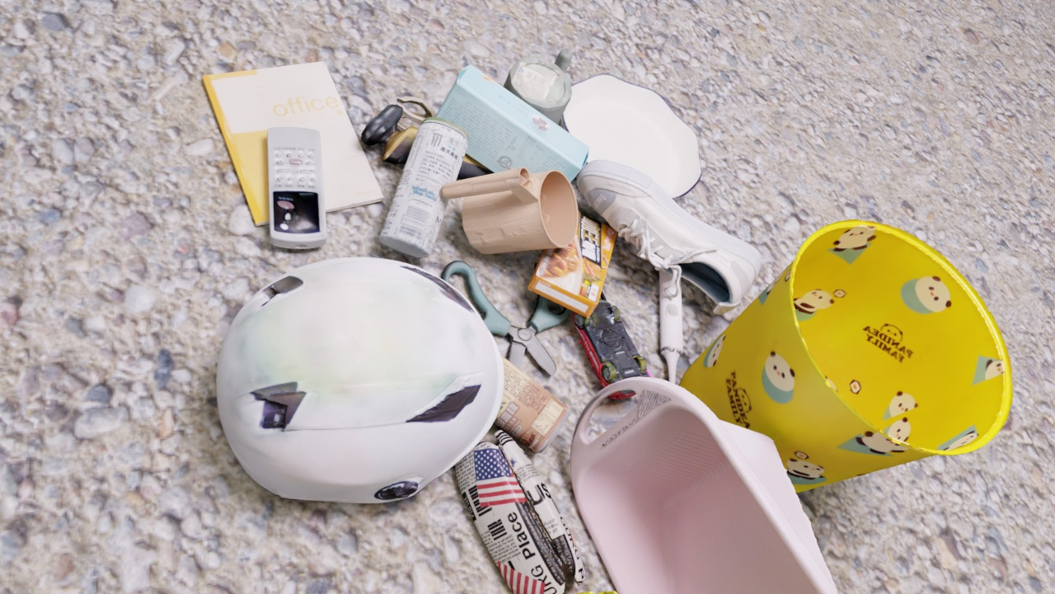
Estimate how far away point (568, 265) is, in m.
0.857
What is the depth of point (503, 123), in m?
0.852
